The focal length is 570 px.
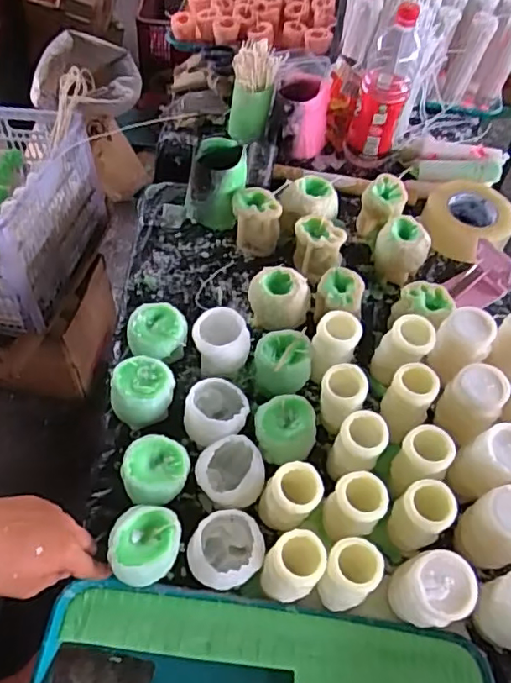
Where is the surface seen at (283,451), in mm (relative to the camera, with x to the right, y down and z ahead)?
(31, 126, 653)

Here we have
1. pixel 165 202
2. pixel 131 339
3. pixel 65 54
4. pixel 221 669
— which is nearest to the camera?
pixel 221 669

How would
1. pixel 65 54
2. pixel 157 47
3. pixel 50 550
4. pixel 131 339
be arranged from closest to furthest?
pixel 50 550, pixel 131 339, pixel 65 54, pixel 157 47

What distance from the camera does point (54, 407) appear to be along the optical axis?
1.390 m

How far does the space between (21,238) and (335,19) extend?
80.9 cm

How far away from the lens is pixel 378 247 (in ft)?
2.749

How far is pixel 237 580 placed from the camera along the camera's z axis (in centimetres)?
55.6

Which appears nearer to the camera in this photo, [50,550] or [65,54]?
[50,550]

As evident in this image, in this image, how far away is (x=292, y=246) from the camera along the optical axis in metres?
0.908

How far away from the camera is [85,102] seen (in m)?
1.492

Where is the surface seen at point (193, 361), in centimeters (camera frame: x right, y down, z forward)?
(-8.3, 2.7, 75.2)

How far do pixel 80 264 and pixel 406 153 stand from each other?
66.3cm

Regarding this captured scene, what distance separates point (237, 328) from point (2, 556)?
370mm

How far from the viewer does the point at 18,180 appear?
3.846 feet

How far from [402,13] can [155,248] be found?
503 millimetres

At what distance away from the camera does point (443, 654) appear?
0.575 metres

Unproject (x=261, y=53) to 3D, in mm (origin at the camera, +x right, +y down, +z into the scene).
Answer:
(9, -462, 919)

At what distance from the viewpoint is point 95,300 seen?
1.307 meters

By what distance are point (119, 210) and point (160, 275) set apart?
1.004 metres

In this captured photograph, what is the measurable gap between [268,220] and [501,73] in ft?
2.061

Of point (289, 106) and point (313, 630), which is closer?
point (313, 630)

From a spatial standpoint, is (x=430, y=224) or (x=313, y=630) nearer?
(x=313, y=630)

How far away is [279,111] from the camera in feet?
3.135
